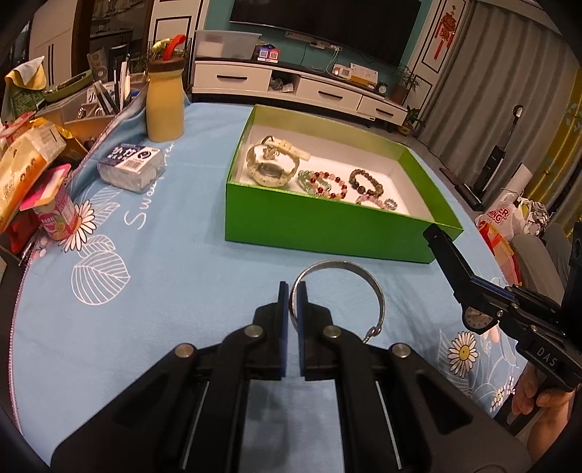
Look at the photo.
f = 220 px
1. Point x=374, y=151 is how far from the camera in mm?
Around 361 mm.
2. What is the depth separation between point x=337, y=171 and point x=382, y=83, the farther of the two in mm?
My estimate is 1421 mm.
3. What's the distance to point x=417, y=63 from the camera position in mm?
1657 mm.
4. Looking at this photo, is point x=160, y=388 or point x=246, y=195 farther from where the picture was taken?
Point x=246, y=195, it's more distant.
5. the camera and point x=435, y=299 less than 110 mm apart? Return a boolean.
False
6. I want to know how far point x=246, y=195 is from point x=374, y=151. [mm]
285 mm
